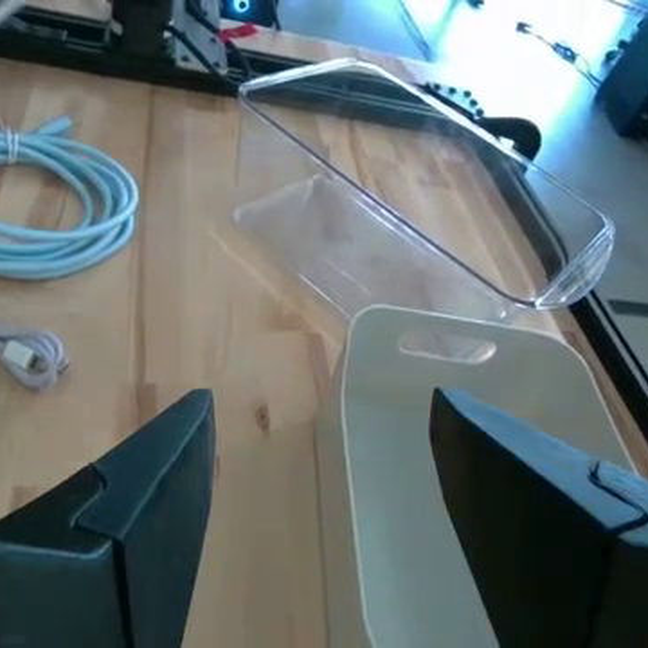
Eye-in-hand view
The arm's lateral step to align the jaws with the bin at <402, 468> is 2.3 inches to the right.
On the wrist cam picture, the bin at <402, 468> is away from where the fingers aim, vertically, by 5.5 inches down.
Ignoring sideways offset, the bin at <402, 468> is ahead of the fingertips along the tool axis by 7.4 inches.
